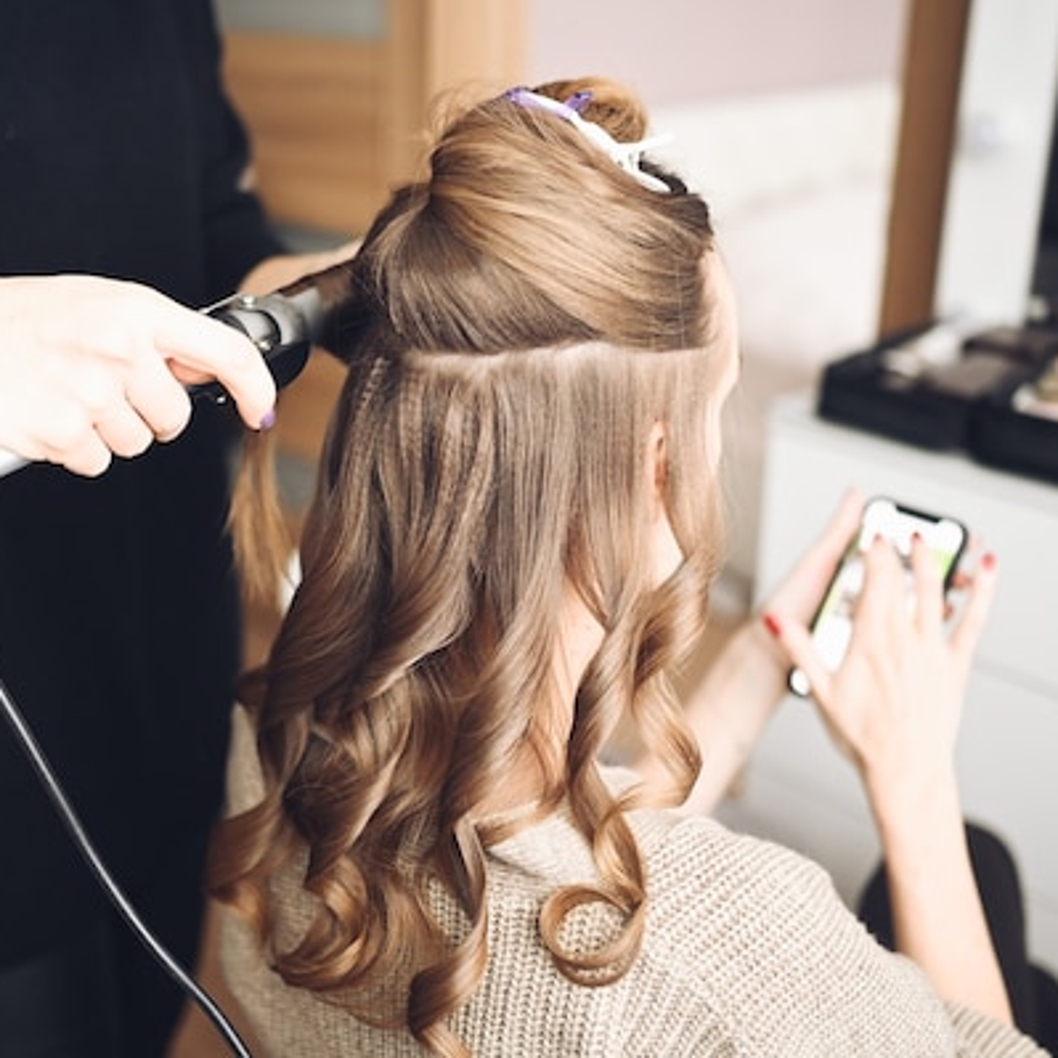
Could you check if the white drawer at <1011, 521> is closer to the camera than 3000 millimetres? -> yes
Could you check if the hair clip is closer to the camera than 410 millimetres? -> no
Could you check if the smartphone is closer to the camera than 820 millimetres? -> no
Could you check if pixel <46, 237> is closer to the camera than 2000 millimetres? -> yes
